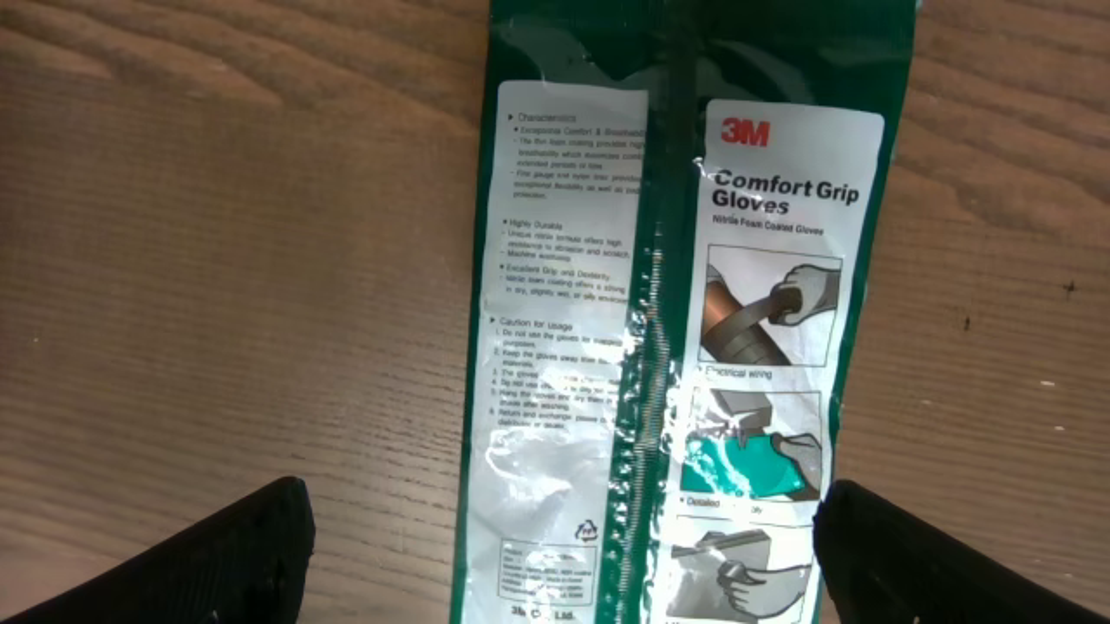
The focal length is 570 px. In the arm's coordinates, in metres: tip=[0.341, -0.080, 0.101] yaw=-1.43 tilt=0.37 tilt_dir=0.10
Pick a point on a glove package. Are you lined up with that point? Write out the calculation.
Glove package: at (691, 118)
Where the gripper would land: (552, 387)
Error right in the picture ≈ 0.044 m
Error up in the picture ≈ 0.089 m
Picture right, in the arm's axes = (cos(yaw), sin(yaw)) = (cos(-1.43), sin(-1.43)) = (0.140, -0.990)
Picture up, in the arm's axes = (-sin(yaw), cos(yaw)) = (0.990, 0.140)
Move = error right × picture right + error up × picture up = 0.044 × (0.140, -0.990) + 0.089 × (0.990, 0.140) = (0.094, -0.031) m
New position = tip + move = (0.341, -0.080) + (0.094, -0.031) = (0.435, -0.111) m
Length of the move = √(0.094² + (-0.031)²) = 0.099 m
Lined up (within 0.02 m)? 0.099 ≥ 0.02, so no
